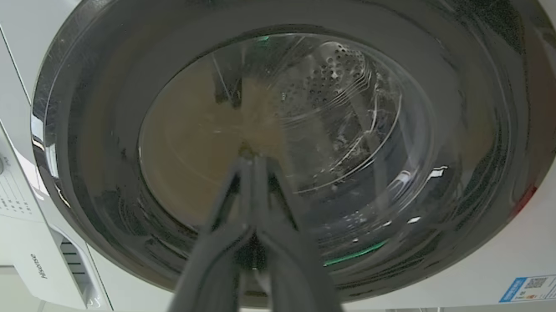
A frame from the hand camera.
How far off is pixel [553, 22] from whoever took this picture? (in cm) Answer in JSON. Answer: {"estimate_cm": 37.8}
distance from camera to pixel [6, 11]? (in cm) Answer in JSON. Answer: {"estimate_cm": 33.1}
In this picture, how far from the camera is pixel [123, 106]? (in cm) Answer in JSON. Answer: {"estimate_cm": 35.3}
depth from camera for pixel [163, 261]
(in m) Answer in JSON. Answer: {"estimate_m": 0.497}
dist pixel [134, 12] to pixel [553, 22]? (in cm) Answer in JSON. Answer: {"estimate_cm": 36.1}
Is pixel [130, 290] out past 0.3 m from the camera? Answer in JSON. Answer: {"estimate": true}
